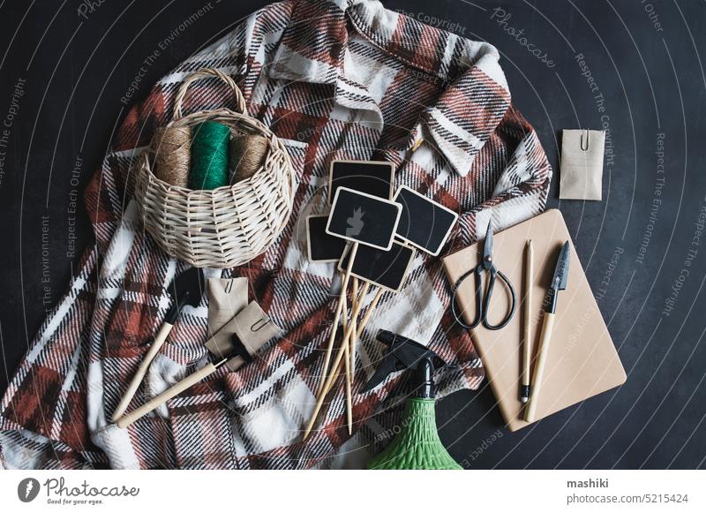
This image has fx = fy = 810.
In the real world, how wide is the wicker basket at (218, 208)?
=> That'd be about 0.190 m.
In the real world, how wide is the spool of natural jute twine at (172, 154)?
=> That'd be about 0.037 m.
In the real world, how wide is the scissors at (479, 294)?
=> That'd be about 0.068 m.
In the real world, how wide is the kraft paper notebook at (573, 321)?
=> That'd be about 0.146 m.
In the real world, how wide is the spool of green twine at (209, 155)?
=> That'd be about 0.037 m.
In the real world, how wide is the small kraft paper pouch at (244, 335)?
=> That'd be about 0.046 m.
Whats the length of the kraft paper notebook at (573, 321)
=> Around 0.213 m, longest side.
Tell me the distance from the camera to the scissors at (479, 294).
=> Looks like 0.914 m.
